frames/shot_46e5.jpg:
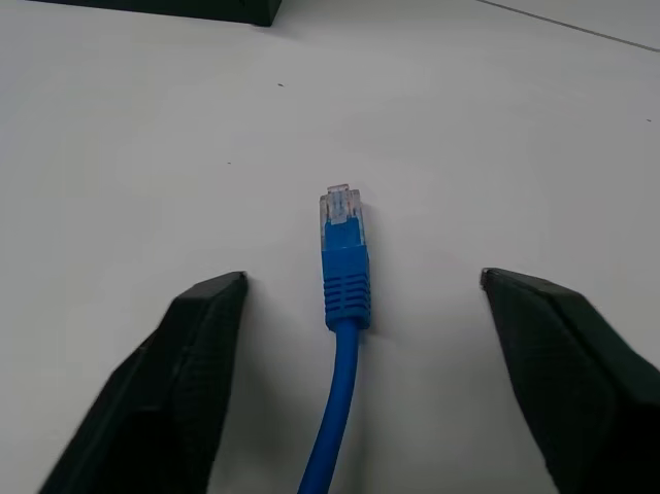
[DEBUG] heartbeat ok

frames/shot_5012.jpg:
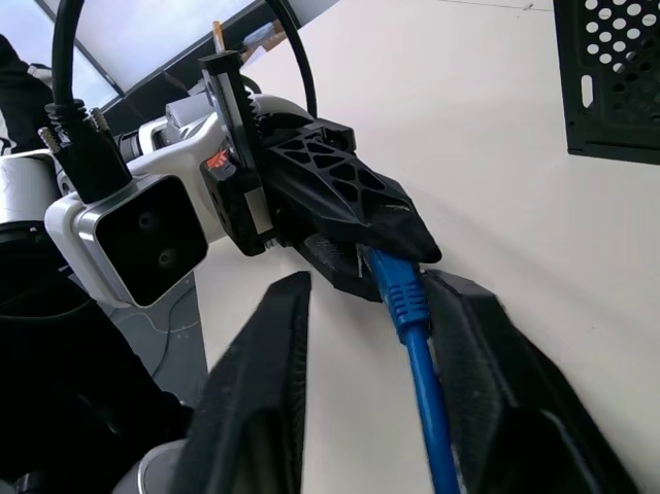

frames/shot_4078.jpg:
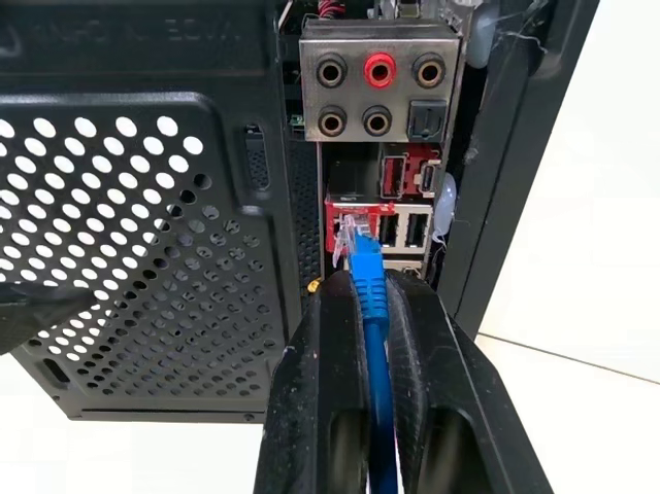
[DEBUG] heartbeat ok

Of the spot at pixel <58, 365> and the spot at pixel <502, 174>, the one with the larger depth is the spot at pixel <58, 365>.
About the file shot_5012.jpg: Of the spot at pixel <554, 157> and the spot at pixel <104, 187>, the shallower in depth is the spot at pixel <104, 187>.
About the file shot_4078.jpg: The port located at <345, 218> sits 0.124 m from the camera.
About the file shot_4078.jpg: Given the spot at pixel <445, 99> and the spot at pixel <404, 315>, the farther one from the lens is the spot at pixel <445, 99>.
